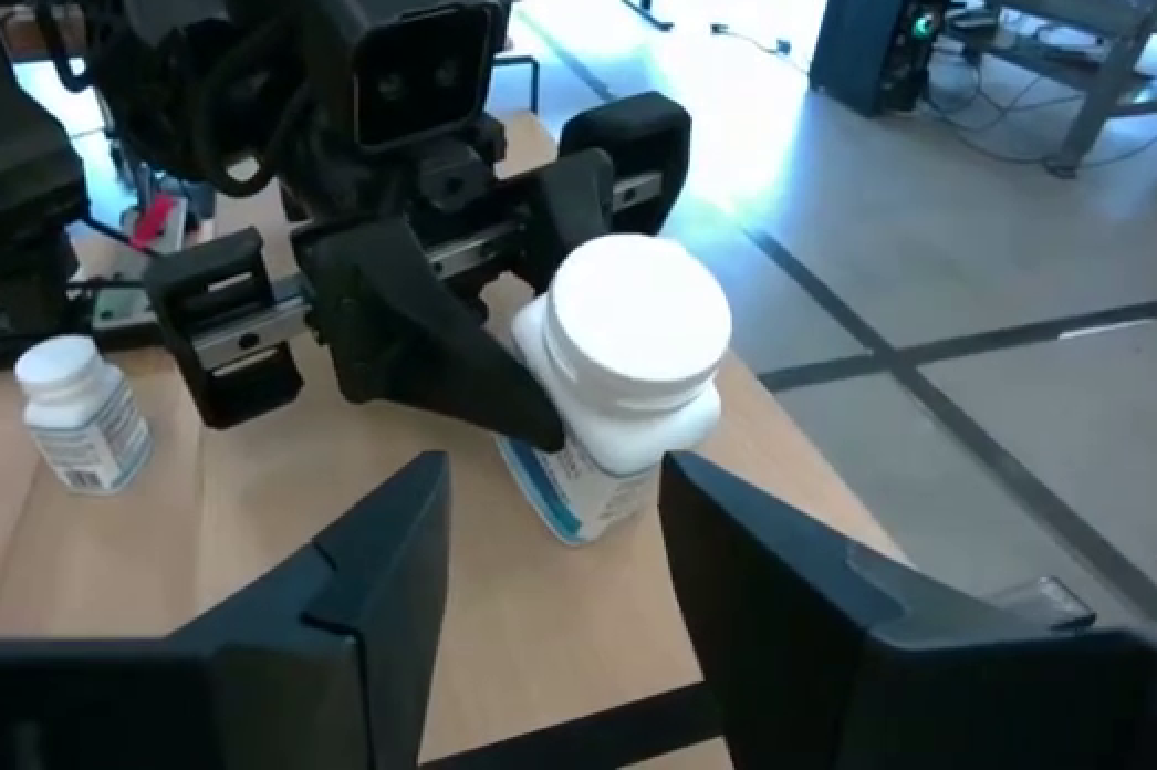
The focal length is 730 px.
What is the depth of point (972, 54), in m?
3.356
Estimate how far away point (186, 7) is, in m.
0.280
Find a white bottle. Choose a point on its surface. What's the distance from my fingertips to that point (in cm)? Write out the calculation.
Where the fingertips would meet: at (573, 492), depth ≈ 10.9 cm
White bottle: at (82, 419), depth ≈ 37.8 cm
Ahead = object depth − fingertip depth = 37.8 − 10.9 = 26.9 cm
Right of the fingertips ≈ -23.2 cm
Down from the fingertips ≈ 0.8 cm
Straight-line distance = √(ahead² + right² + down²) = √(26.9² + (-23.2)² + 0.8²) = 35.5 cm
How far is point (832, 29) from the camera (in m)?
3.175
